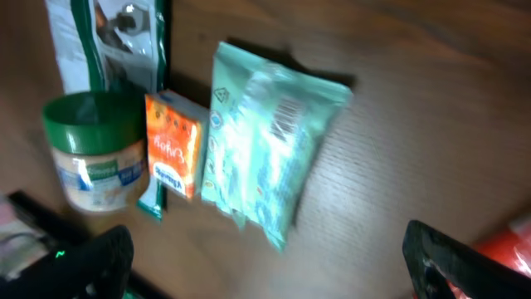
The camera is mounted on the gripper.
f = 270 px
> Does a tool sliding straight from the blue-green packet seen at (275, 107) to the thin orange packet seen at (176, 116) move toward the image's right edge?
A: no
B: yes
A
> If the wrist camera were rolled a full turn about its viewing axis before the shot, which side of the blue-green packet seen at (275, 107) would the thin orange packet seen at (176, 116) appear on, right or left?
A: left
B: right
A
